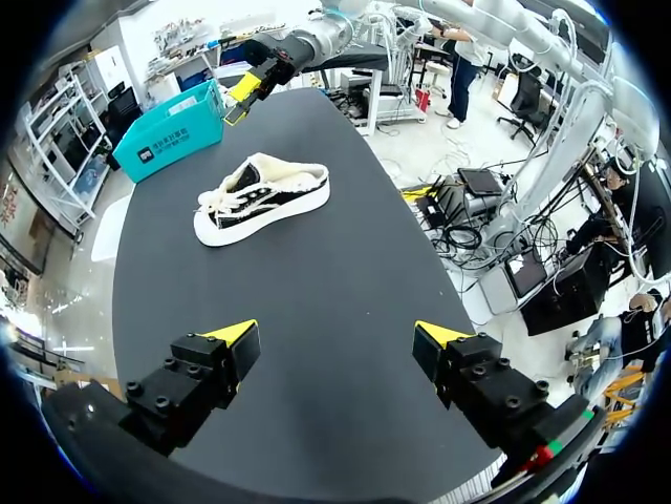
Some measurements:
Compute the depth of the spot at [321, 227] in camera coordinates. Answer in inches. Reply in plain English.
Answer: From the lens, the spot at [321, 227] is about 14.8 in away.
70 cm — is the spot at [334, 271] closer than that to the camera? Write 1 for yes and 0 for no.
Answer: 1
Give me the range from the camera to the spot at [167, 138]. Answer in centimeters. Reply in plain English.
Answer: The distance between the lens and the spot at [167, 138] is 41.7 cm.
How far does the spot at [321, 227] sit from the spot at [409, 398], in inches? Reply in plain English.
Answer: A string stretched from the spot at [409, 398] to the spot at [321, 227] would measure 12.1 in.
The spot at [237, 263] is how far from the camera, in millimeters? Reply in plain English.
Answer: The estimated depth of the spot at [237, 263] from the camera is 347 mm.
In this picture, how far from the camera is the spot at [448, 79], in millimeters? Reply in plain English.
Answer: The z-distance from the camera to the spot at [448, 79] is 2481 mm.
